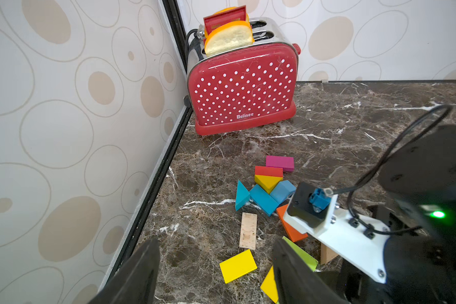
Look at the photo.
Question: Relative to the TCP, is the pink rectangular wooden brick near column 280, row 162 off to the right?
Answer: yes

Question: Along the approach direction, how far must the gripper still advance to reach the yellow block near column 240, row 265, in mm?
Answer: I'd say 119 millimeters.

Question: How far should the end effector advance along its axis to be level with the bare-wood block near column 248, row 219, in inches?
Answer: It's 7.1 inches.

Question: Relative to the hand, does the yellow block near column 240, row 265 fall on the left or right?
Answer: I'm going with right.

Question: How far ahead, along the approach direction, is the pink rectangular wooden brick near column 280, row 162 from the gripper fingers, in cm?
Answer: Around 27.5 centimeters forward.

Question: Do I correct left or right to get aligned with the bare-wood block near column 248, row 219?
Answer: Right, that's it.

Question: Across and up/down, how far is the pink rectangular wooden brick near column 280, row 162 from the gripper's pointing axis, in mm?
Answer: It's 154 millimeters right and 107 millimeters down.

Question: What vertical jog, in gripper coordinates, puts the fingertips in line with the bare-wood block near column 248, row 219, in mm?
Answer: Move the gripper 174 millimeters down.

